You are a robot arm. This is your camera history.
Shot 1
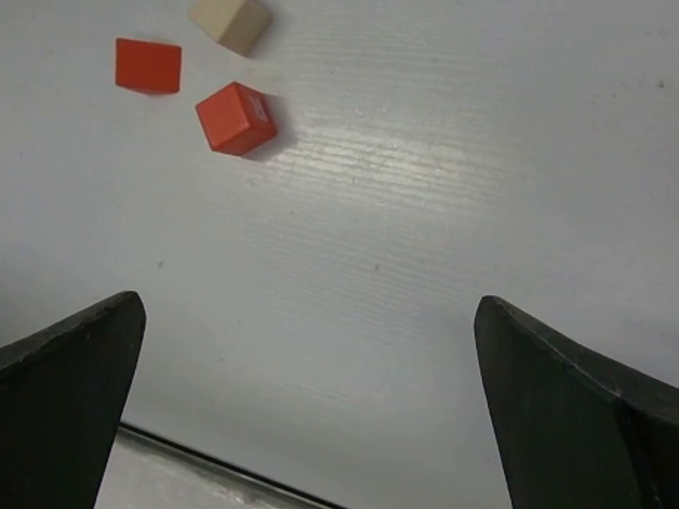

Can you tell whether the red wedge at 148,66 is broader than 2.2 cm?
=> yes
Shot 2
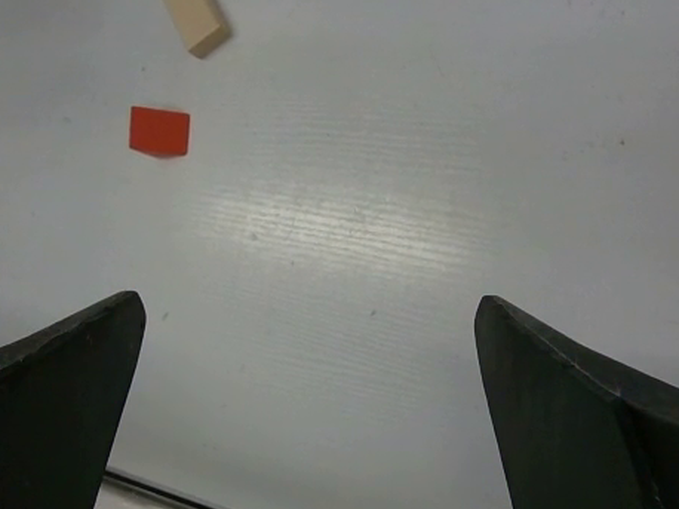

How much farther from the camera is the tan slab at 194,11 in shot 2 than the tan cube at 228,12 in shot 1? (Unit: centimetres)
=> 7 cm
